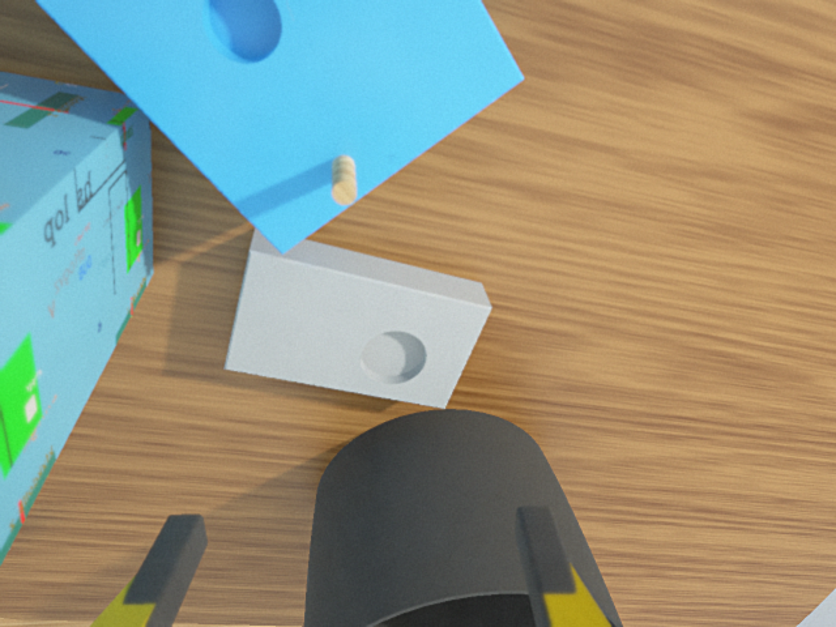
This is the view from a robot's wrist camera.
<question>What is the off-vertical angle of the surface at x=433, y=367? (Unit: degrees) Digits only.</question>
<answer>89</answer>
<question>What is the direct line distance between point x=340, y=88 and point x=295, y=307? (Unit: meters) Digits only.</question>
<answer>0.06</answer>
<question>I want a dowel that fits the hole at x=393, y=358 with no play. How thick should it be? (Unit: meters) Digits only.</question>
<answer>0.02</answer>
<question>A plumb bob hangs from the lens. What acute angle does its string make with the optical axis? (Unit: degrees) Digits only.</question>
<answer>34</answer>
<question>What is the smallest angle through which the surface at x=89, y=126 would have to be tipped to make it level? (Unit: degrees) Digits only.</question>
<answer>90</answer>
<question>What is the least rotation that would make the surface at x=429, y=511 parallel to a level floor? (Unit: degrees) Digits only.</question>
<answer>89</answer>
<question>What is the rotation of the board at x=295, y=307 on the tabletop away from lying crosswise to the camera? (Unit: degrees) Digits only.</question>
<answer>19</answer>
